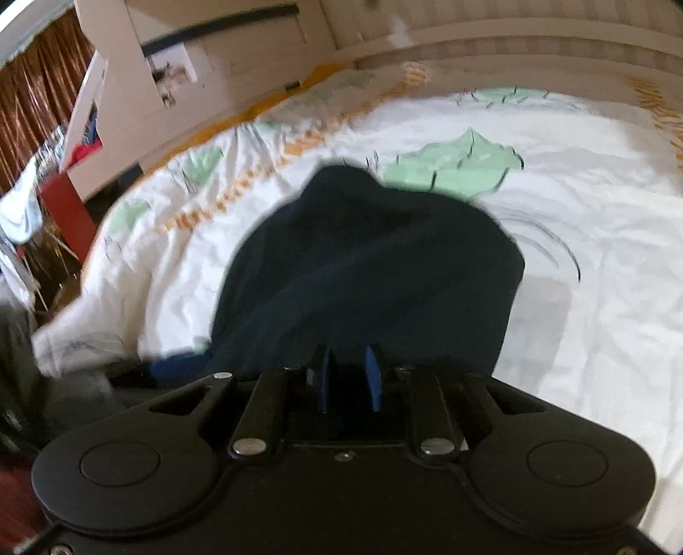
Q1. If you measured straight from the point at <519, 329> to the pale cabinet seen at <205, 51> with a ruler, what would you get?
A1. 47.1 in

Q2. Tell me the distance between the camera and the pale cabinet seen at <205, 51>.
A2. 31.8 in

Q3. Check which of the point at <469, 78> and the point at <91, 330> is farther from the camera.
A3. The point at <469, 78>

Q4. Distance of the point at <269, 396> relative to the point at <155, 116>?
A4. 40.8 in

